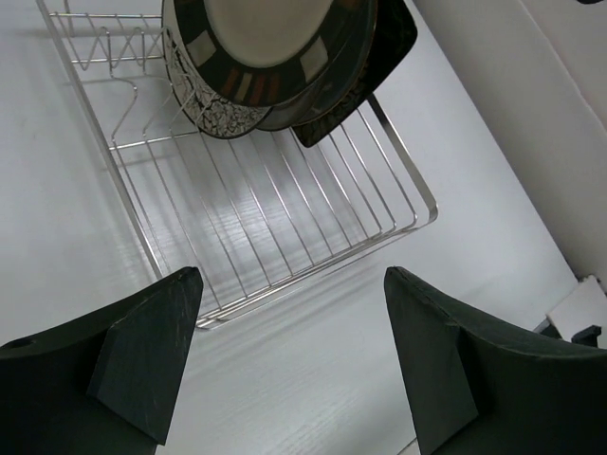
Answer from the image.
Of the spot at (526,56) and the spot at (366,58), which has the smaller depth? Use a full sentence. Depth-wise, of the spot at (526,56) and the spot at (366,58), the nearer is the spot at (366,58).
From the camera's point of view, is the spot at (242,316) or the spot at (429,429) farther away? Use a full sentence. Between the spot at (429,429) and the spot at (242,316), the greater distance from the camera belongs to the spot at (242,316).
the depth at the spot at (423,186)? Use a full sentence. From the viewpoint of this photo, the spot at (423,186) is 44.8 cm away.
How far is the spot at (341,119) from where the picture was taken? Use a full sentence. Relative to the camera, the spot at (341,119) sits at a depth of 42.4 cm.
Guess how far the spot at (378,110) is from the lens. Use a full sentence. The spot at (378,110) has a depth from the camera of 44.8 cm.
